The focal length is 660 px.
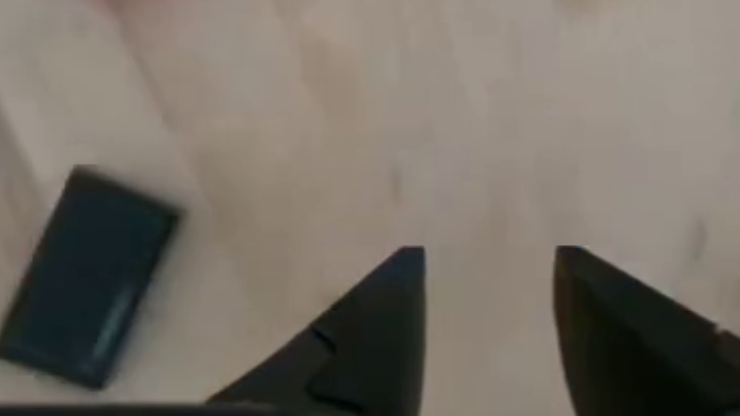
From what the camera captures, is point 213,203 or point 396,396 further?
point 213,203

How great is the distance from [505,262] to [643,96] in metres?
0.082

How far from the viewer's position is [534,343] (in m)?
0.236

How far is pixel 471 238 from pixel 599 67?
79 millimetres

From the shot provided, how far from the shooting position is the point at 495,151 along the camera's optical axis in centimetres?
23.3

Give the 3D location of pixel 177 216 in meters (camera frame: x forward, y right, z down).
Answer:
(0.221, -0.062, 0.002)

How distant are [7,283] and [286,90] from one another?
109mm

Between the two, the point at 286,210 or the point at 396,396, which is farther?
the point at 286,210

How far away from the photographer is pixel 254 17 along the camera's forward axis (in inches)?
8.85

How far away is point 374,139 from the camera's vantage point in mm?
230

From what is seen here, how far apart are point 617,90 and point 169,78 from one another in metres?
0.160

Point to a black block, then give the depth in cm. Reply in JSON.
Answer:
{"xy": [88, 279], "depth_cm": 20.9}

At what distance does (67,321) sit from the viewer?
210 millimetres

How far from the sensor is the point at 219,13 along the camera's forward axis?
0.224m

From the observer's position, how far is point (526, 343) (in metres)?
0.236

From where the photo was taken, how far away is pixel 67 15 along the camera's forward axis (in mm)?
220

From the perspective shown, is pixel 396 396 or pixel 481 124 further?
pixel 481 124

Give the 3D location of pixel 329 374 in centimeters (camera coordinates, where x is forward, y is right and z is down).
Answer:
(6.5, -0.4, 1.6)
